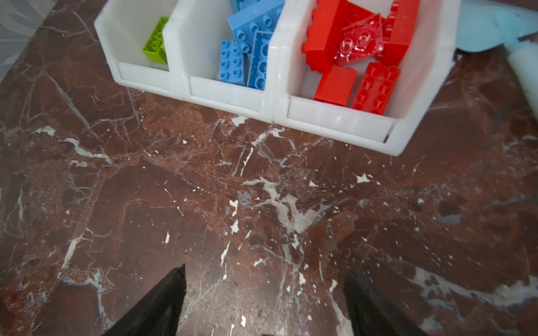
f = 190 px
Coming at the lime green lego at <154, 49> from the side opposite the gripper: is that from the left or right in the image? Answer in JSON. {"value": "left"}
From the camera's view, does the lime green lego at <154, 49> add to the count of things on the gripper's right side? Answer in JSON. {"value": "no"}
